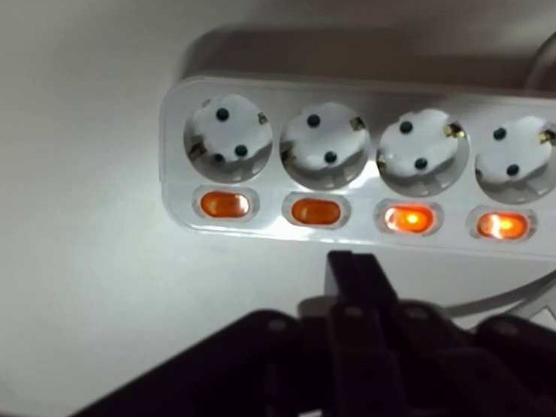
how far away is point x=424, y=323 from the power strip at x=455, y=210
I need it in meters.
0.139 m.
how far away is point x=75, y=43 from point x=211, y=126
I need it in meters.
0.079 m.
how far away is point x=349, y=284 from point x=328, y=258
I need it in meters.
0.023 m.
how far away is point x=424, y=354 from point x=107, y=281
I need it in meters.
0.236 m.
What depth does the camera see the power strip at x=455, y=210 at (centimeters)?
25.2 cm.
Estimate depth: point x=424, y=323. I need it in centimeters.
12.4 cm.
